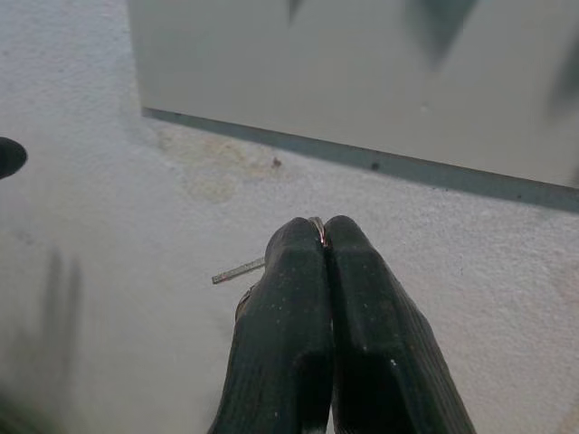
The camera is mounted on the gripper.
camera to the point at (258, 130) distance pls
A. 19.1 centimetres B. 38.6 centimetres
A
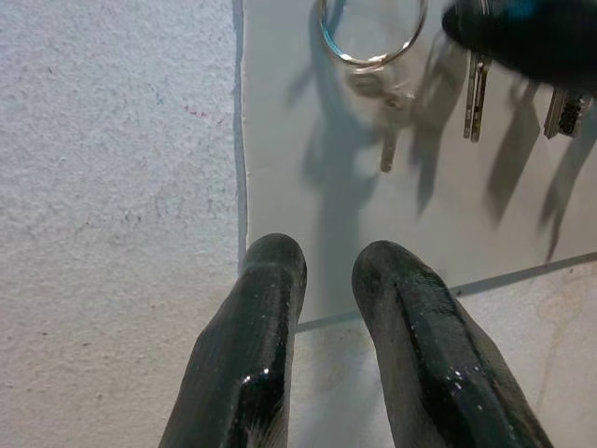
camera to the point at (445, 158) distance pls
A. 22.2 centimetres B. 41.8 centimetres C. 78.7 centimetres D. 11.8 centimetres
A
